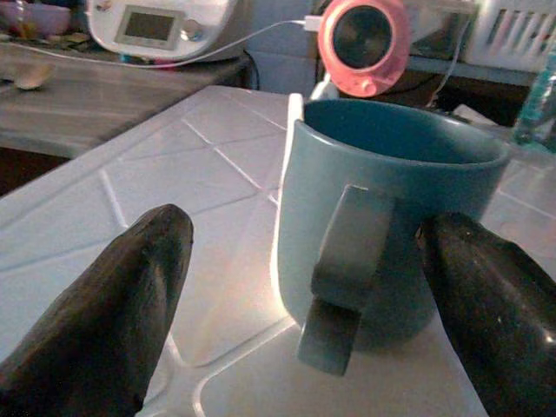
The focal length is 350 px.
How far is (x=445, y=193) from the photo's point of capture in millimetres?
101

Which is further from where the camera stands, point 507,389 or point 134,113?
point 134,113

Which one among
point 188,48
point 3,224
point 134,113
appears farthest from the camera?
point 188,48

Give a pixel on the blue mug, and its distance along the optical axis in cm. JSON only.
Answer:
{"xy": [383, 216], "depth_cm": 9.0}

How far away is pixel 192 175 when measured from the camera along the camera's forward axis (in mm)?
311

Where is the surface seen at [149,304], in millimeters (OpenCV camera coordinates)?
(-26, 20, 71)

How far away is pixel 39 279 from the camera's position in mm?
186

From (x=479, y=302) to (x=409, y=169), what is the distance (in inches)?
1.58

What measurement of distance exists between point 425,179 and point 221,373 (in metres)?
0.11

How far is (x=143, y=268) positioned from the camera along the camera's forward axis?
0.229 ft

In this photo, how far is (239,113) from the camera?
487 millimetres

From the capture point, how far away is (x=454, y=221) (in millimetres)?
88

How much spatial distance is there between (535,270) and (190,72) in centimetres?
68.5

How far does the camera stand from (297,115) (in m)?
0.14

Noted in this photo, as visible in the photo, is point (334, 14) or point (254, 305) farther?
point (334, 14)

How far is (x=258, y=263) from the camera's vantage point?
0.21 metres

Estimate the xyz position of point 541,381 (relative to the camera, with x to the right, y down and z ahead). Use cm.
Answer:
(4.4, 2.9, 5.8)

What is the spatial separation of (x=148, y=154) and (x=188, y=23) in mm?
380
